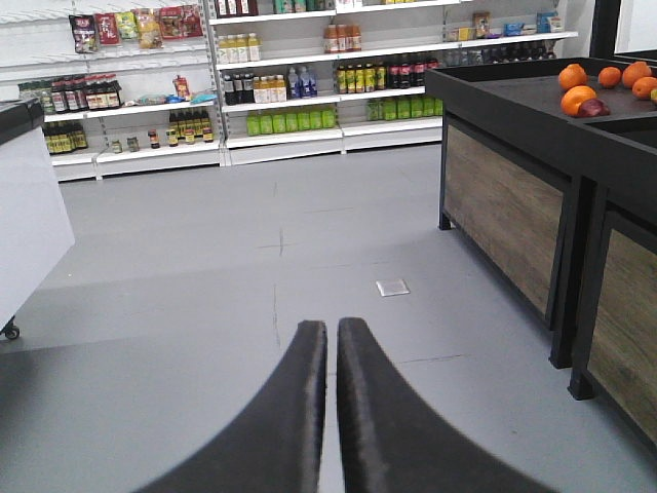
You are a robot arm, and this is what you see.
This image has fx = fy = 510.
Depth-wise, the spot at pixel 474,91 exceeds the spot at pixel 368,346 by 1.66 m.
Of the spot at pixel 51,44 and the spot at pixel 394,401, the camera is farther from the spot at pixel 51,44.
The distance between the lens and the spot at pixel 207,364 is 1.68 m.
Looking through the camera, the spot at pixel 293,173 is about 3.63 m away.
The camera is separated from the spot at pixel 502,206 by 1.77 m.
